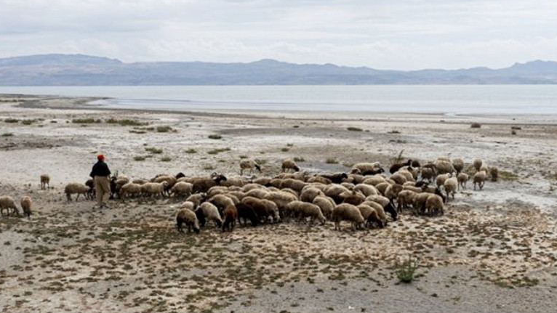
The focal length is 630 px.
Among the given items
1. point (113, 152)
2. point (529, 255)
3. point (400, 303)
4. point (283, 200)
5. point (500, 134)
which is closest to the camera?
point (400, 303)

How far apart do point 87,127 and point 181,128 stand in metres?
8.33

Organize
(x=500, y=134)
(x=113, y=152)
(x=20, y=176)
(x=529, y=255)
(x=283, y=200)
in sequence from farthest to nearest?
1. (x=500, y=134)
2. (x=113, y=152)
3. (x=20, y=176)
4. (x=283, y=200)
5. (x=529, y=255)

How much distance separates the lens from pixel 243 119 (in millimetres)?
75484

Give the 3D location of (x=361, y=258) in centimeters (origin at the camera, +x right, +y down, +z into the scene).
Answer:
(217, 269, 1629)

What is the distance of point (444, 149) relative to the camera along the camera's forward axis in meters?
43.3

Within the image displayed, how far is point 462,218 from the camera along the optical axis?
21.2 m

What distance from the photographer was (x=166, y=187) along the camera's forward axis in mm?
24889

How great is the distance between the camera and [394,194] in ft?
75.3

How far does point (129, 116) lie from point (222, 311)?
67.0 m

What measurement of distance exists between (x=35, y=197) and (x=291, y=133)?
31123mm

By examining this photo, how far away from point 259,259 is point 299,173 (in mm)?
11093

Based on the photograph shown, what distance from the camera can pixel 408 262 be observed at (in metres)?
15.5

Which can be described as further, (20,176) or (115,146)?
(115,146)

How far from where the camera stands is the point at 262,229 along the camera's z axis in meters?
19.6

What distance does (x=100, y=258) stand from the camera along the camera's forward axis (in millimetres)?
16273

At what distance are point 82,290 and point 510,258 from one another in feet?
35.5

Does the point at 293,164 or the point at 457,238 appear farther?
the point at 293,164

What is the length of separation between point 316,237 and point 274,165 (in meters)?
16.6

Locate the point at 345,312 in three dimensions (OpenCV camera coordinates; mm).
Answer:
(1369, 3215, 12747)

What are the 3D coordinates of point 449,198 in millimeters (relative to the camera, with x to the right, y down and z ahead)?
(6850, 1689, 24784)

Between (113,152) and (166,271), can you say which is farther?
(113,152)

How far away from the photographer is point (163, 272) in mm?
15166
